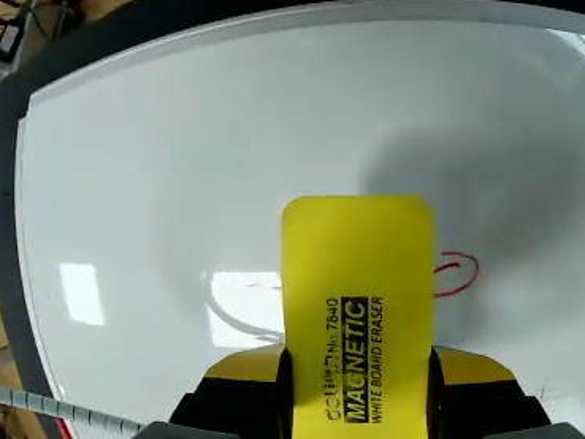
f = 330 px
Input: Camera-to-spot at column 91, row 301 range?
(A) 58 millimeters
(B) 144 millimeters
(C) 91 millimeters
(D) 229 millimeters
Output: D
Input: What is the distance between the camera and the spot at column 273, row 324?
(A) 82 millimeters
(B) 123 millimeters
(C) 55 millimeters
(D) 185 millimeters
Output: D
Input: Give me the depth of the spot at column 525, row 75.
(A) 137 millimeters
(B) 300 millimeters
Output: A
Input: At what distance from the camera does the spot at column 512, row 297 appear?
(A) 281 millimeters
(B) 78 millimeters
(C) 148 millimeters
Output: C
